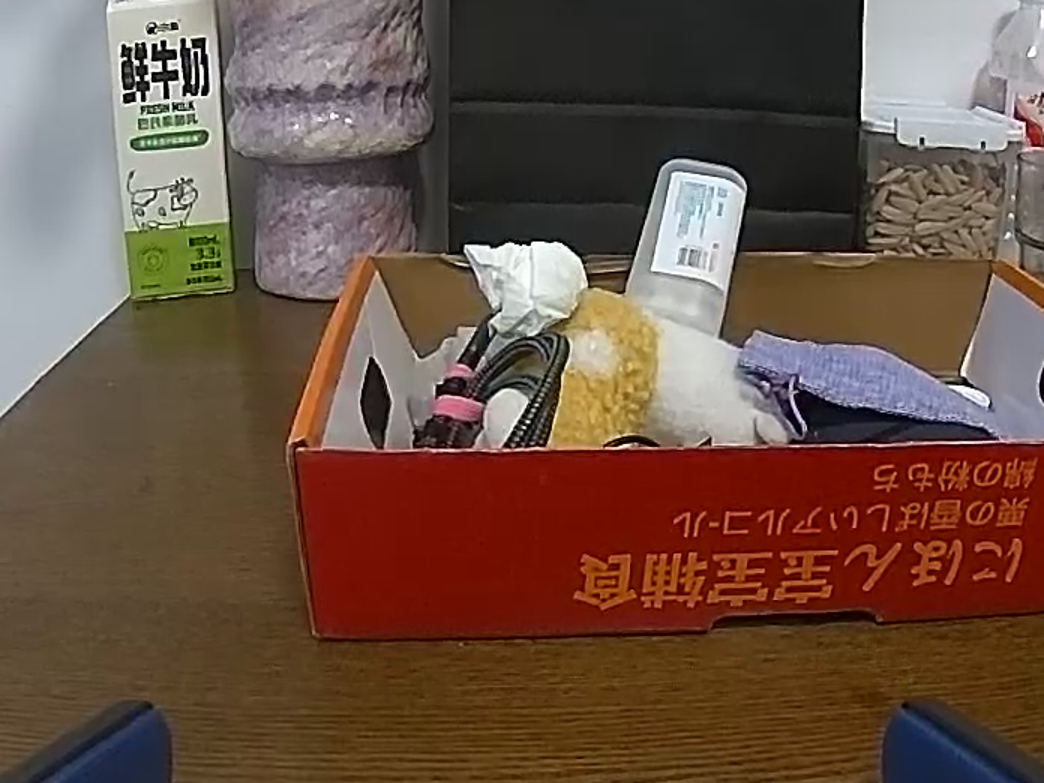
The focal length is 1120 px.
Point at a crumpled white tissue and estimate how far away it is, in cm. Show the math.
Pixel: (528, 278)
Edges: (485, 296), (581, 262)
Size in pixels = sqrt((581 - 485)^2 + (296 - 262)^2) = 102 px
Actual size ≈ 3.9 cm
Distance = focal length * actual size / size in pixels = 1120 * 3.9 / 102 = 42.8 cm
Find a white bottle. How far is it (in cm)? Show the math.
Pixel: (684, 248)
Edges: (641, 232), (735, 256)
Size in pixels = sqrt((735 - 641)^2 + (256 - 232)^2) = 97 px
Actual size ≈ 4.2 cm
Distance = focal length * actual size / size in pixels = 1120 * 4.2 / 97 = 48.5 cm
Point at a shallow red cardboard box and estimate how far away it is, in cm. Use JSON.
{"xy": [749, 533], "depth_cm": 34.9}
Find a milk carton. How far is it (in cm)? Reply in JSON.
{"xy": [168, 128], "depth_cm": 68.6}
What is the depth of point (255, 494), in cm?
46.7
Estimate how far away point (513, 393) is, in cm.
41.5
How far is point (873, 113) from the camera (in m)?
0.698
